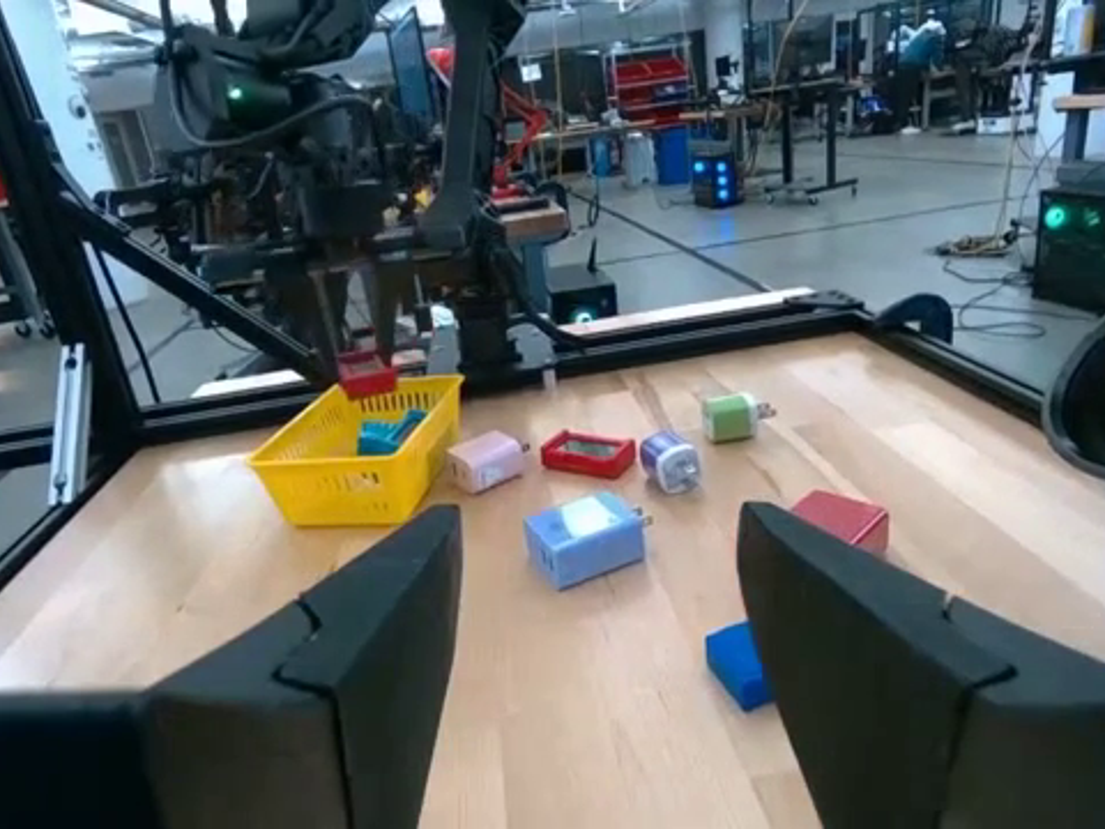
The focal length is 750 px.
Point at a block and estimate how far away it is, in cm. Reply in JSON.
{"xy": [733, 659], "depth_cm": 32.1}
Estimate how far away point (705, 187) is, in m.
5.91
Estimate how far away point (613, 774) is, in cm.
29.3
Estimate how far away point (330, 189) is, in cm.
48.6
